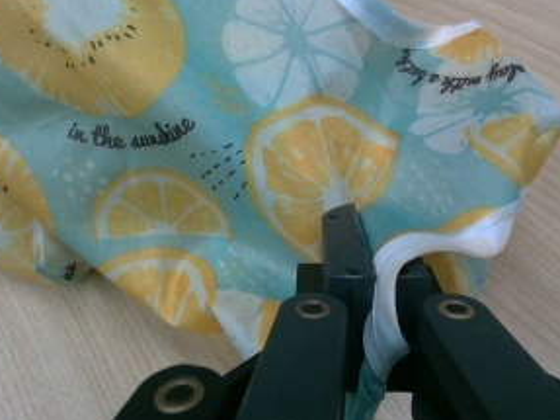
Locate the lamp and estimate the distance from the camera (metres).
Not found.
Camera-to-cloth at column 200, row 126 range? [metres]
0.143
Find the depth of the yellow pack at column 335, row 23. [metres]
No yellow pack in this image.
